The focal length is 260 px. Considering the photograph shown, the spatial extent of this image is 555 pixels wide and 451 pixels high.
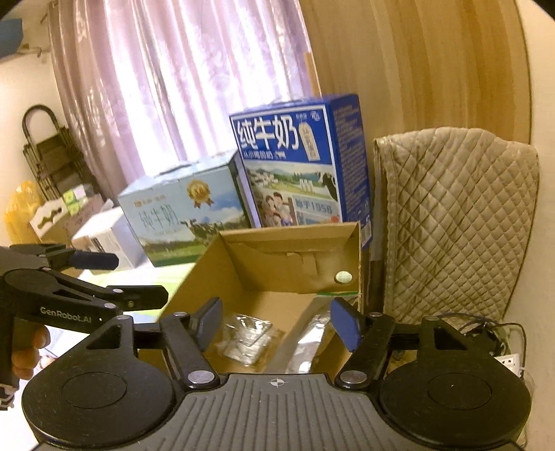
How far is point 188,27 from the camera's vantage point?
38.90 inches

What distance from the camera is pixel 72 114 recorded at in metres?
1.38

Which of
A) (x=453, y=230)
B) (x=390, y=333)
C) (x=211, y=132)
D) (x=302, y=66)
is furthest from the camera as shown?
(x=211, y=132)

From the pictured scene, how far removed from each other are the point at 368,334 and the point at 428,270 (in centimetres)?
53.7

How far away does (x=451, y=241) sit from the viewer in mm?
475

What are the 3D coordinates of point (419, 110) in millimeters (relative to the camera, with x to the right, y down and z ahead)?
(278, -253, 404)

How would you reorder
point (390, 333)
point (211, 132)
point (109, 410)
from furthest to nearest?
1. point (211, 132)
2. point (390, 333)
3. point (109, 410)

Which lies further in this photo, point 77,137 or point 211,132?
point 77,137

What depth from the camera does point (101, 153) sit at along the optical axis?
1.53m

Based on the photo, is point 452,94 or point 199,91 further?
point 199,91

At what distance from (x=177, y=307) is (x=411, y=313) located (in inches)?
22.31

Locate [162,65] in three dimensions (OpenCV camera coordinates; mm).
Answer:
(-642, -988, 1115)

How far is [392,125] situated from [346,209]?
21.5cm

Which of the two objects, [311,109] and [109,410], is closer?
[109,410]

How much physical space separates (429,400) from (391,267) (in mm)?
528

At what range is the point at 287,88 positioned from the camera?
1125 millimetres

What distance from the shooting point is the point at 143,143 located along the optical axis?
1442 mm

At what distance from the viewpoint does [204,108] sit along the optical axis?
4.176 feet

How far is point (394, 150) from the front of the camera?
0.41m

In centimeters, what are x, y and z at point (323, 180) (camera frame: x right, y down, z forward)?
(7.3, -9.1, 38.6)

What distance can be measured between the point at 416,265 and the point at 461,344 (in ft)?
1.66

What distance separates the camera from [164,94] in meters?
1.22

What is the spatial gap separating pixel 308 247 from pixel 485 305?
1.904 feet
